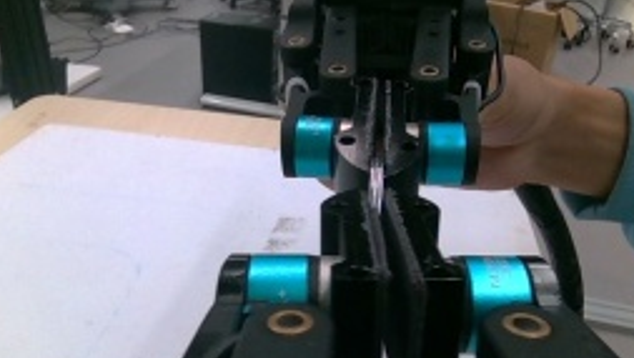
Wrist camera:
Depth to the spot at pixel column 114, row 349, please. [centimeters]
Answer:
32.8 cm from the camera.
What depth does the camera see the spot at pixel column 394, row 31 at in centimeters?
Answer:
Depth: 19.4 cm.
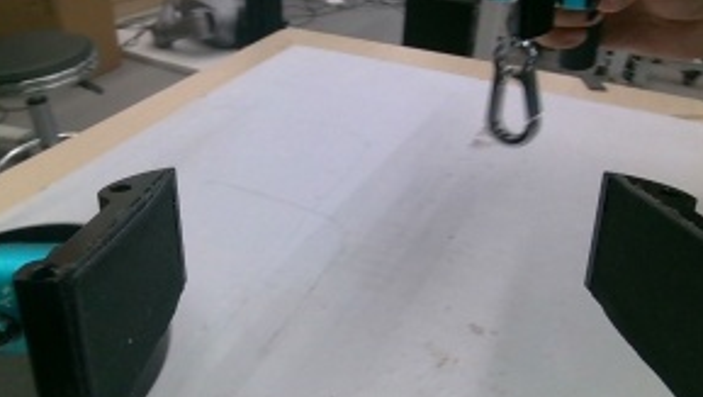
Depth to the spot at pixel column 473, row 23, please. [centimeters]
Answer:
207.8 cm from the camera.
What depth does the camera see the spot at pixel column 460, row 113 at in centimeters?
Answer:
Depth: 55.1 cm.
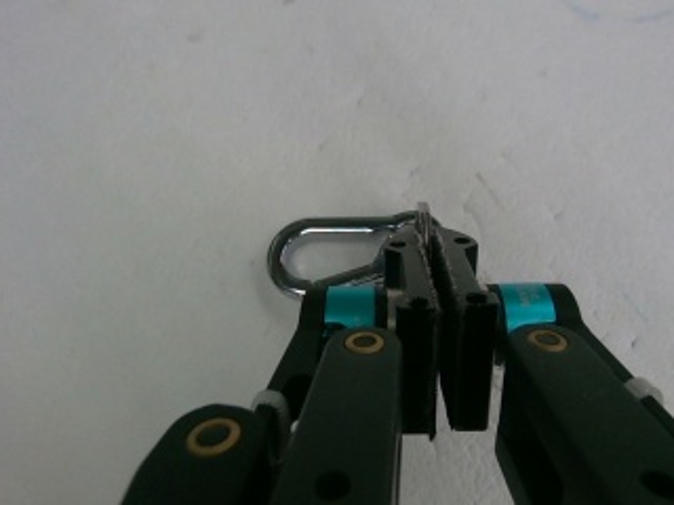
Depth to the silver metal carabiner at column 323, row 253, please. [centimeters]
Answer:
13.5 cm from the camera.
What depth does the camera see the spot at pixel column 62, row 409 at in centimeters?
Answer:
Depth: 12.8 cm.
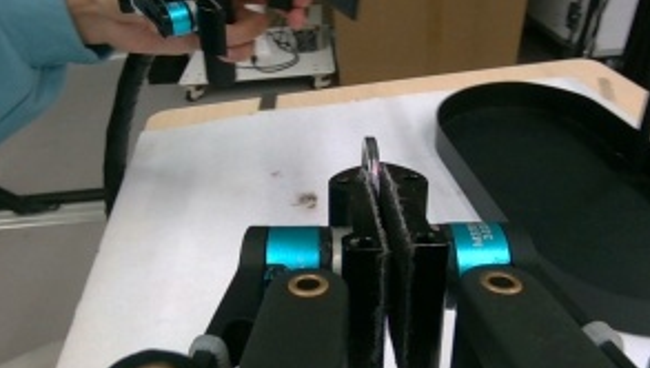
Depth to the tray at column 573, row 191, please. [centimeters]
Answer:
38.8 cm from the camera.
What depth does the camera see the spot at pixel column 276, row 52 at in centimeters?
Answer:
Depth: 247.8 cm.
